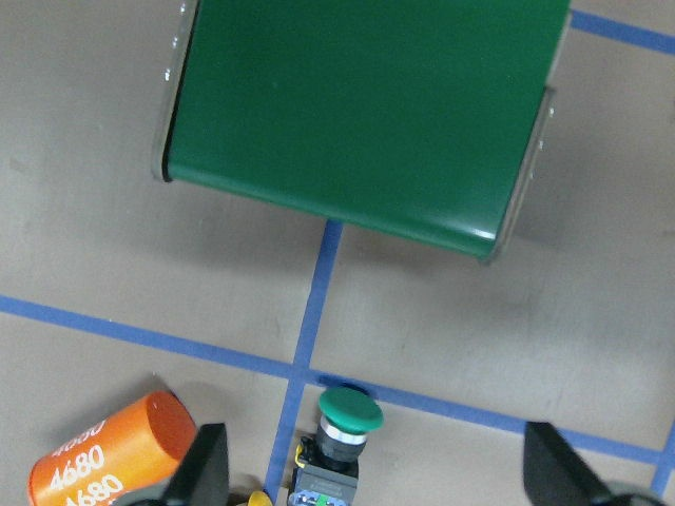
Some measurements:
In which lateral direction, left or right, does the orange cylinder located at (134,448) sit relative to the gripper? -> Left.
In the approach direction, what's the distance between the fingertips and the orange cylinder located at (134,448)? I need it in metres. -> 0.091 m.
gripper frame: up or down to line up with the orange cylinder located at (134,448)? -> Down.
